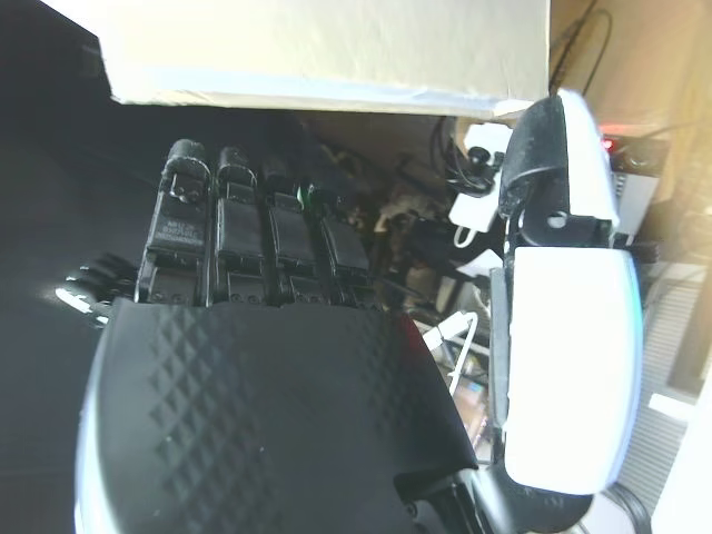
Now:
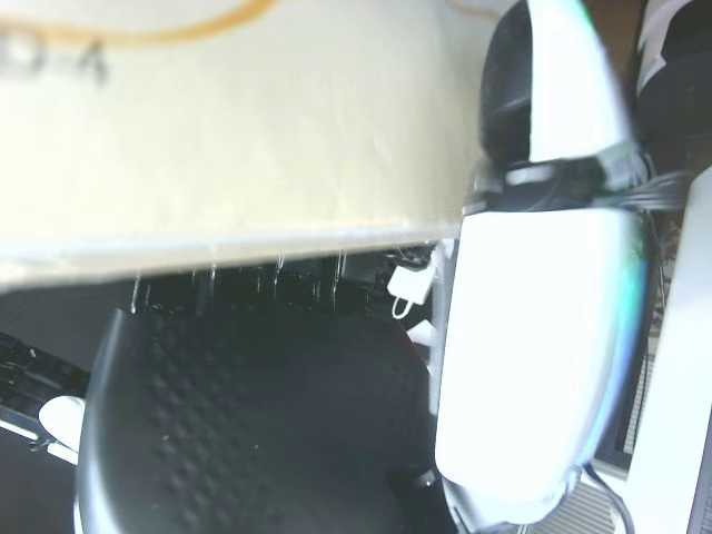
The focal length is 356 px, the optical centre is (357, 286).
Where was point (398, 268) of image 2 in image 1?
[461, 196]
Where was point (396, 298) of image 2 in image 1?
[459, 227]
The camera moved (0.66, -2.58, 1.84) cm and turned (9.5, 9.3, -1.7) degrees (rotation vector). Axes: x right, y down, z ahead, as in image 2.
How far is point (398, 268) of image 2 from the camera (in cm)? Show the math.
Same point in image 1: (461, 196)
Lens distortion: small
Corrected for the turn = (461, 196) rotated by (-9.5, -9.3, 1.7) degrees = (400, 261)
Shift in y = 261 − 268 = -7 px, too small to triangulate
Estimated depth ≈ 69.3 cm
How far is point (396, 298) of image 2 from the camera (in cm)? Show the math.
Same point in image 1: (459, 227)
Lens distortion: small
Corrected for the turn = (459, 227) rotated by (-9.5, -9.3, 1.7) degrees = (399, 290)
Shift in y = 290 − 298 = -8 px, too small to triangulate
Estimated depth ≈ 70.7 cm
